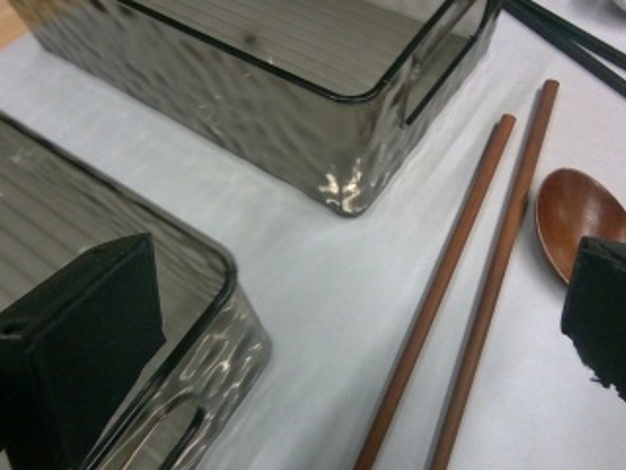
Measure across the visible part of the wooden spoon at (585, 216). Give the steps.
Actual size: about 3.8 cm
Edges: (540, 236), (619, 202)
Apparent size = sqrt((619 - 540)^2 + (236 - 202)^2) = 86 px
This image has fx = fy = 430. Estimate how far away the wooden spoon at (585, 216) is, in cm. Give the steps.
Distance = focal length * actual size / apparent size = 430 * 3.8 / 86 = 19.0 cm
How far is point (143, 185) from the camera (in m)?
0.22
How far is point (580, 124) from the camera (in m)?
0.23
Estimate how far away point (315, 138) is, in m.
0.17
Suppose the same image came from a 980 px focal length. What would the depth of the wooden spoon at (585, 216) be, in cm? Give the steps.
Distance = focal length * actual size / apparent size = 980 * 3.8 / 86 = 43.3 cm
